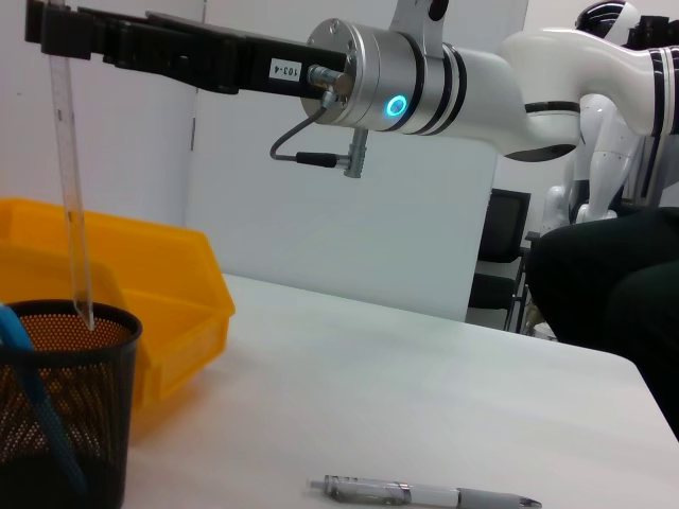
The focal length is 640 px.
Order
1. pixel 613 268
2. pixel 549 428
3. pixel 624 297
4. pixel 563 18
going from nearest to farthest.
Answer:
pixel 549 428
pixel 624 297
pixel 613 268
pixel 563 18

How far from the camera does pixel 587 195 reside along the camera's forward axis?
204.3 cm

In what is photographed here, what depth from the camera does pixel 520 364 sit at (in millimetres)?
697

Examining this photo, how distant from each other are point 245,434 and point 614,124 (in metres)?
1.721

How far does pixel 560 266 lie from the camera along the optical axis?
1232mm

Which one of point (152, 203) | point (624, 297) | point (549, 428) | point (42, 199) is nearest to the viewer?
point (549, 428)

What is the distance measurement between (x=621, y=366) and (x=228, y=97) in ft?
1.922

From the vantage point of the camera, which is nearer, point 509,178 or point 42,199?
point 42,199

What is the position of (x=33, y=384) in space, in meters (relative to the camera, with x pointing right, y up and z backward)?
(-0.140, -0.060, -0.305)

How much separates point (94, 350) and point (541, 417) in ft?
1.324

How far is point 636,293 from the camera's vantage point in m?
1.037

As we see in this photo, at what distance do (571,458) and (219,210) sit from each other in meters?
0.561

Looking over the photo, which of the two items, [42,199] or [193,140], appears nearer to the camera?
[42,199]

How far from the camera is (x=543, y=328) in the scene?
7.127ft

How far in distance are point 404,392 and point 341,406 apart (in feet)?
0.239

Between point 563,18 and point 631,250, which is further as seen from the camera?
point 563,18

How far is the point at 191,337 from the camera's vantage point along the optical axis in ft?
1.541

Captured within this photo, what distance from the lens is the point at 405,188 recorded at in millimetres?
823

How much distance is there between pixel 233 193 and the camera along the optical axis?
0.882 metres

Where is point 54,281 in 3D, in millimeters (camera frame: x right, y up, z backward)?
(-178, -16, -418)

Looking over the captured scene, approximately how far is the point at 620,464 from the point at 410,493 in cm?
19.8

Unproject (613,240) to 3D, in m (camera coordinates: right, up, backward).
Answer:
(0.519, 0.031, -1.203)

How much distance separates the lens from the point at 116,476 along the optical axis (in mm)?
349
